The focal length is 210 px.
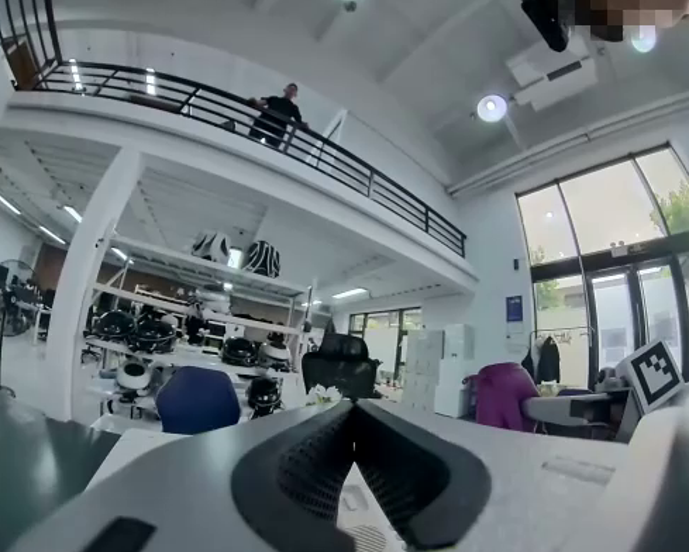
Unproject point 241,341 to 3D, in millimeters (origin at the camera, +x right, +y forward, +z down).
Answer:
(-977, 1851, 608)

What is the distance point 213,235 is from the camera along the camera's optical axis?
70.74 inches

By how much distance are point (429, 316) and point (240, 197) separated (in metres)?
4.08

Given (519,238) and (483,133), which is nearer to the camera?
(519,238)

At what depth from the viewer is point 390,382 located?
181.30 inches

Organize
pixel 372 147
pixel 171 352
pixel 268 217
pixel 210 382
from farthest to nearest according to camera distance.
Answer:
1. pixel 372 147
2. pixel 268 217
3. pixel 171 352
4. pixel 210 382

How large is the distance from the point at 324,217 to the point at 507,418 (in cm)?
223.4

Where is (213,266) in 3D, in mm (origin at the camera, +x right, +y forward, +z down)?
(-1116, 1668, -90)

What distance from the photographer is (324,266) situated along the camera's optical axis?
415.3 centimetres

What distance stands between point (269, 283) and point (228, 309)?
0.44 m

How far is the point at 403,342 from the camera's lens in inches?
187.41

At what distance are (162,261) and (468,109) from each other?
18.711 ft

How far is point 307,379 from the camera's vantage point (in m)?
1.18

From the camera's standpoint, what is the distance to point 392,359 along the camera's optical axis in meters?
4.80

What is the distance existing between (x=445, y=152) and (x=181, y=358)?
6049 mm

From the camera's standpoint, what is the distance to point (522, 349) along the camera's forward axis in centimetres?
264.3

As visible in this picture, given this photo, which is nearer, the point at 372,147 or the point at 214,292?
the point at 214,292

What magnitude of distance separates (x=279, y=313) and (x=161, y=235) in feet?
12.46

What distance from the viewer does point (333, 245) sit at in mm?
3341

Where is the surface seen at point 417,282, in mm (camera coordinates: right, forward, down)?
(1535, 4307, 123)

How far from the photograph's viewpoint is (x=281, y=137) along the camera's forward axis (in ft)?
7.84

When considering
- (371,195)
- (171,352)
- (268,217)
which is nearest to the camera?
(171,352)

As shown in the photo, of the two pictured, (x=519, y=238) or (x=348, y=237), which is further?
(x=519, y=238)
